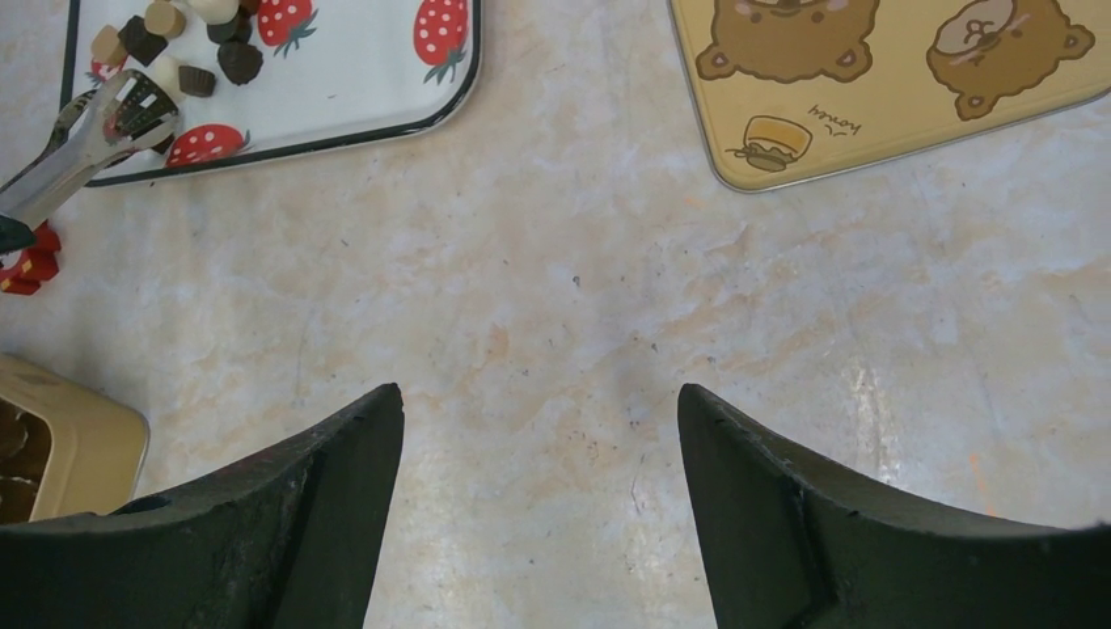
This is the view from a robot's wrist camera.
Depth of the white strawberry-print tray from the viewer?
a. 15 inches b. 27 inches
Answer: a.
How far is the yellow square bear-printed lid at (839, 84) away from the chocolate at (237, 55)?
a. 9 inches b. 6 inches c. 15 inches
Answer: c.
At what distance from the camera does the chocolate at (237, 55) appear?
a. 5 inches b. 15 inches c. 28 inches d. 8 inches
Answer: b.
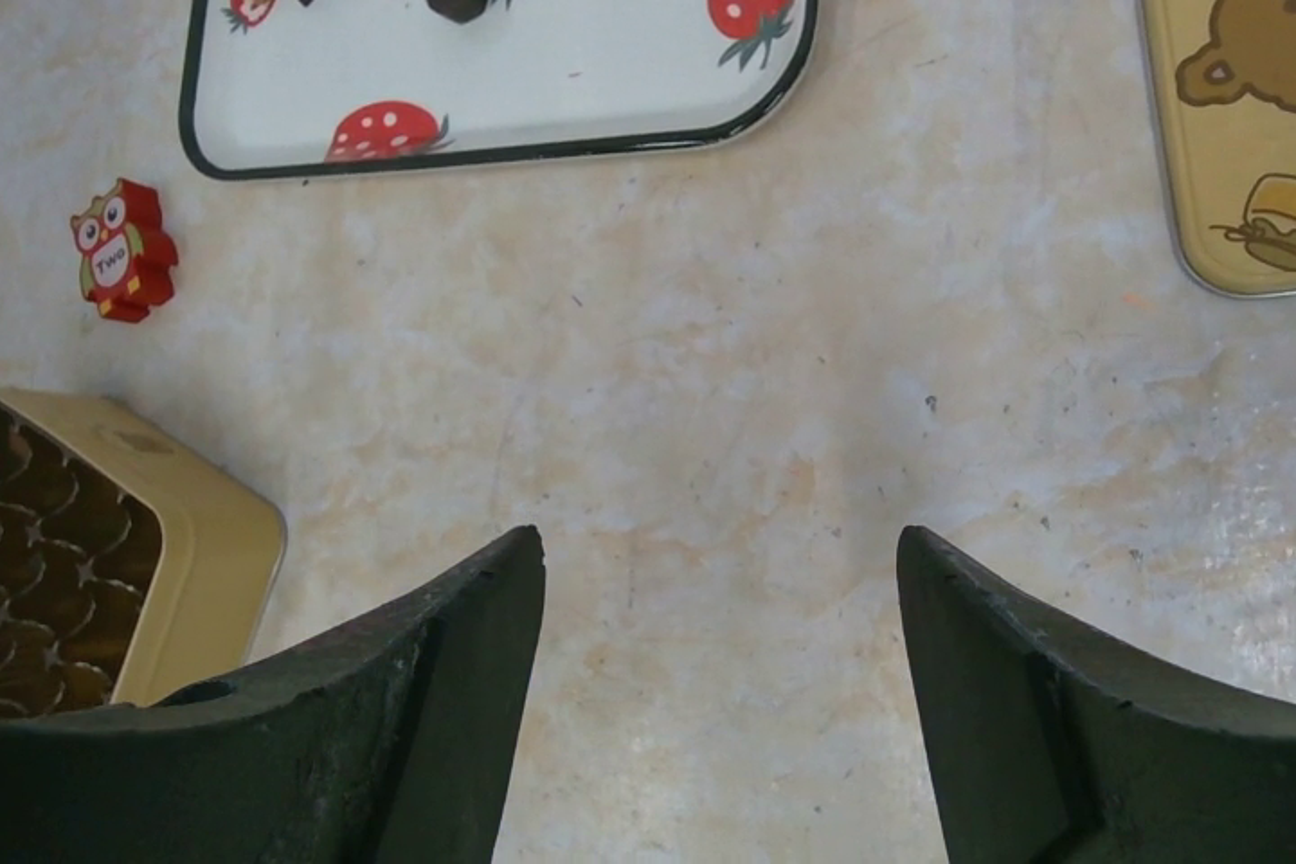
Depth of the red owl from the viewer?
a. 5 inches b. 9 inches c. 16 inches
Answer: c.
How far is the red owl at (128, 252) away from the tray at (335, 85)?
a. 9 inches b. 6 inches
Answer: b.
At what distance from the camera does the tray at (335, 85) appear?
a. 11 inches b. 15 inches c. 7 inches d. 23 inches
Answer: b.
